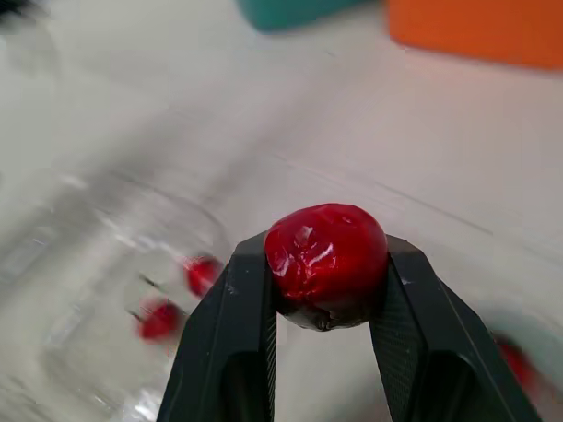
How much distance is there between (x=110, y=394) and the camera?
0.801 ft

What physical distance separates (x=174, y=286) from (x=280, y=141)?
170mm

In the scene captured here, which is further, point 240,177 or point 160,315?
point 240,177

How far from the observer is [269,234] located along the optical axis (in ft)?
0.267

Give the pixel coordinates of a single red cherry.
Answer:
(324, 263)

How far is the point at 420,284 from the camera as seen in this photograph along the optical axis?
67mm

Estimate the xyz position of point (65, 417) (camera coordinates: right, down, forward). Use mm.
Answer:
(-146, 140, 241)

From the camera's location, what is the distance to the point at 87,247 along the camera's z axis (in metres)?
0.318

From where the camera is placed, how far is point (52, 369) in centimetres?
26.1

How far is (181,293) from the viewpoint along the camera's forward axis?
27.8 centimetres

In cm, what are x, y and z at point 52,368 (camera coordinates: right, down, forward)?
(-16.7, 11.5, 26.1)

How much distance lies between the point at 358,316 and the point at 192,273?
0.753ft

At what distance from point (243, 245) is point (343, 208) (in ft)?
0.078

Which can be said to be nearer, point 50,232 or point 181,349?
point 181,349

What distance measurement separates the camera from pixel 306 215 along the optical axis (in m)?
0.080

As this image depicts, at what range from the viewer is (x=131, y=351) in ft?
0.846

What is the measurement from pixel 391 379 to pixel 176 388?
41mm

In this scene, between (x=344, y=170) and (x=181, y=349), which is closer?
(x=181, y=349)
